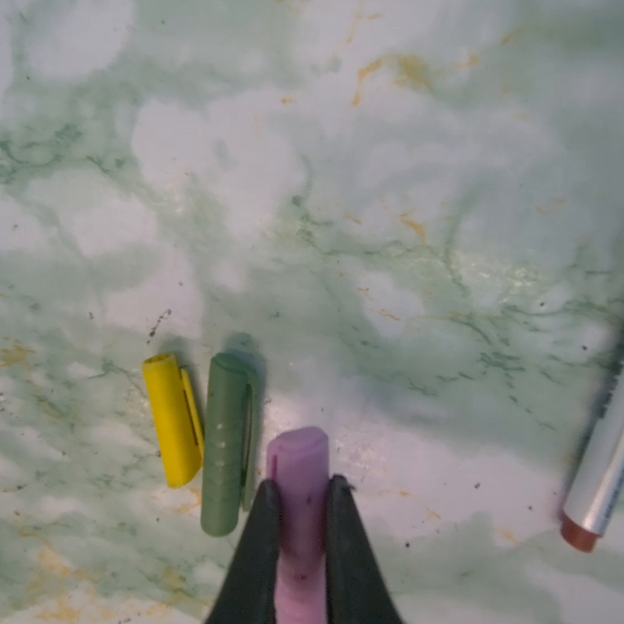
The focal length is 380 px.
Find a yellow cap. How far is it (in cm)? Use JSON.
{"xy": [172, 417], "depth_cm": 12.6}
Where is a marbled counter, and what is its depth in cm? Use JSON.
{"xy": [368, 189], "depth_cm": 11.6}
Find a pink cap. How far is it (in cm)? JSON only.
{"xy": [297, 452], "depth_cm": 8.6}
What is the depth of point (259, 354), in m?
0.128
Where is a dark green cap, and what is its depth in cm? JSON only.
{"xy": [227, 441], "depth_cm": 12.2}
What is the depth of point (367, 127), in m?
0.113
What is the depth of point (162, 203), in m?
0.125
